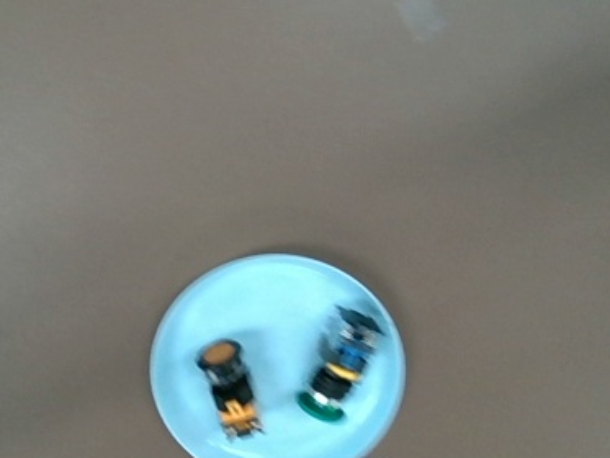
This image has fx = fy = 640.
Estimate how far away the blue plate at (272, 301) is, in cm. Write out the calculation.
True span ≈ 18.7 cm
Edge pixels: (151, 371), (403, 371)
Span in pixels = 403 − 151 = 252 px
Distance from the camera = focal length × true span ÷ span in pixels = 640 × 18.7 ÷ 252 = 47.5 cm
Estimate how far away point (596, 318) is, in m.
0.470
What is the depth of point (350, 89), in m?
0.439
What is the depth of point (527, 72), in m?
0.432
